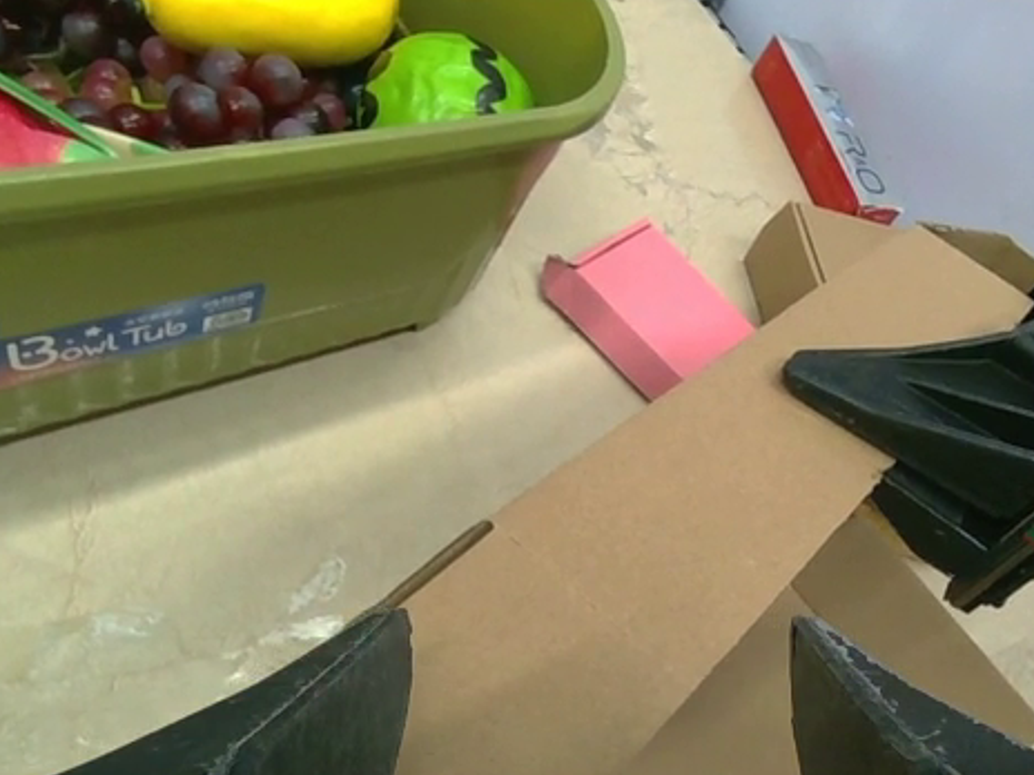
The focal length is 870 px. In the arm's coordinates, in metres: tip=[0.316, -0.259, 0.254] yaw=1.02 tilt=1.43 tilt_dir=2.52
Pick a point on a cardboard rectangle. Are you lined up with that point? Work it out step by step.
Cardboard rectangle: pixel (613, 584)
Going straight down, the gripper lands at: (531, 695)
Offset right in the picture ≈ 0.018 m
Offset up in the picture ≈ 0.028 m
Picture right, in the arm's axes = (cos(yaw), sin(yaw)) = (cos(1.02), sin(1.02)) = (0.523, 0.852)
Picture up, in the arm's axes = (-sin(yaw), cos(yaw)) = (-0.852, 0.523)
Move = offset right · picture right + offset up · picture up = 0.018 · (0.523, 0.852) + 0.028 · (-0.852, 0.523) = (-0.014, 0.030) m
Goal = tip + move = (0.316, -0.259) + (-0.014, 0.030) = (0.302, -0.229) m
Length of the move = √((-0.014)² + 0.030²) = 0.033 m
Lined up (within 0.02 m)? 0.033 ≥ 0.02, so no
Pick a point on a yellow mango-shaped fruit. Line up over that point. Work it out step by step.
Yellow mango-shaped fruit: pixel (315, 5)
Going straight down, the gripper lands at: (531, 695)
Offset right in the picture ≈ -0.093 m
Offset up in the picture ≈ 0.328 m
Picture right, in the arm's axes = (cos(yaw), sin(yaw)) = (cos(1.02), sin(1.02)) = (0.523, 0.852)
Picture up, in the arm's axes = (-sin(yaw), cos(yaw)) = (-0.852, 0.523)
Move = offset right · picture right + offset up · picture up = -0.093 · (0.523, 0.852) + 0.328 · (-0.852, 0.523) = (-0.328, 0.092) m
Goal = tip + move = (0.316, -0.259) + (-0.328, 0.092) = (-0.012, -0.167) m
Length of the move = √((-0.328)² + 0.092²) = 0.341 m
Lined up already (within 0.02 m)? 0.341 ≥ 0.02, so no
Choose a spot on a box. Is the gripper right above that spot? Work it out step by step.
Box: pixel (88, 288)
Going straight down, the gripper lands at: (531, 695)
Offset right in the picture ≈ -0.126 m
Offset up in the picture ≈ 0.142 m
Picture right, in the arm's axes = (cos(yaw), sin(yaw)) = (cos(1.02), sin(1.02)) = (0.523, 0.852)
Picture up, in the arm's axes = (-sin(yaw), cos(yaw)) = (-0.852, 0.523)
Move = offset right · picture right + offset up · picture up = -0.126 · (0.523, 0.852) + 0.142 · (-0.852, 0.523) = (-0.187, -0.033) m
Goal = tip + move = (0.316, -0.259) + (-0.187, -0.033) = (0.129, -0.292) m
Length of the move = √((-0.187)² + (-0.033)²) = 0.190 m
Lined up (within 0.02 m)? 0.190 ≥ 0.02, so no
